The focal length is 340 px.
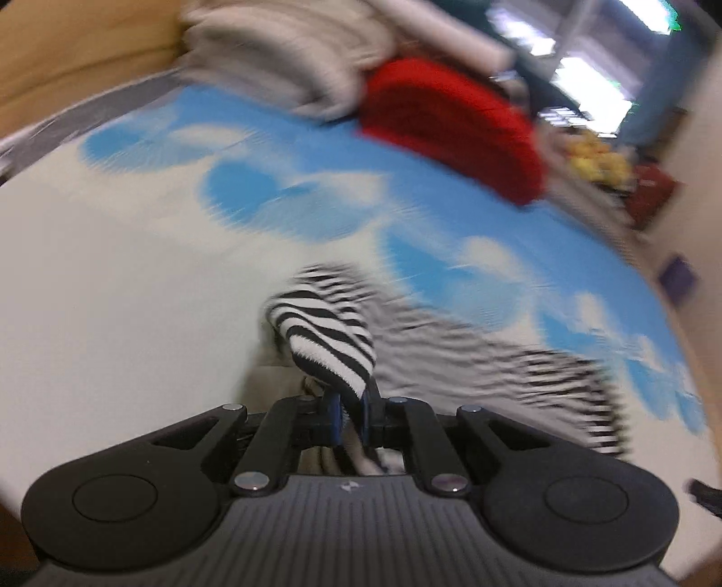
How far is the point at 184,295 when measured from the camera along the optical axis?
12.31 inches

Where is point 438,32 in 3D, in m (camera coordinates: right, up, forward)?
(0.225, 0.727, 0.665)

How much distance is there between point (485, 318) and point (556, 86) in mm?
864

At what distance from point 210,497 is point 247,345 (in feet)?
0.856

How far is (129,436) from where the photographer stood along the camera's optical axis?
204mm

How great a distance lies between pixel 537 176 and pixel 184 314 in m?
0.908

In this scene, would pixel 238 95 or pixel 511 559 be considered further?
pixel 238 95

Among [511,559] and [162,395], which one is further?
[162,395]

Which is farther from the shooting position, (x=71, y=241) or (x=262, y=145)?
(x=262, y=145)

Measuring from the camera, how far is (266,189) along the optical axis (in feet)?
1.586

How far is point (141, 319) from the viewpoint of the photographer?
0.903 feet

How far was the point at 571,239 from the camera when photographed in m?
0.902

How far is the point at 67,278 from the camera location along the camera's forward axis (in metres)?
0.264

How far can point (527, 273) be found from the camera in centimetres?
61.7

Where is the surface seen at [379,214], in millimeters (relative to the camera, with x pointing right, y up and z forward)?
(42, 148, 548)

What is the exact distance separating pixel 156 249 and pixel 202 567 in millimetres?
378

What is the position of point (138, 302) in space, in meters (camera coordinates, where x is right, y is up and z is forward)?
(-0.216, 0.001, 0.285)

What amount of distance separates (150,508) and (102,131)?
2.352 feet

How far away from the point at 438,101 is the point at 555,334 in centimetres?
60.2

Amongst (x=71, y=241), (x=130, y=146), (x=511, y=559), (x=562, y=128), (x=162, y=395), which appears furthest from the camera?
(x=562, y=128)

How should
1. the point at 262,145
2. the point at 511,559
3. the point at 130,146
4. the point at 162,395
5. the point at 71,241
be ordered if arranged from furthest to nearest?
the point at 262,145 > the point at 130,146 > the point at 71,241 > the point at 162,395 > the point at 511,559

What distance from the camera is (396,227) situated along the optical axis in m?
0.541

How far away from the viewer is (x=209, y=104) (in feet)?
2.156
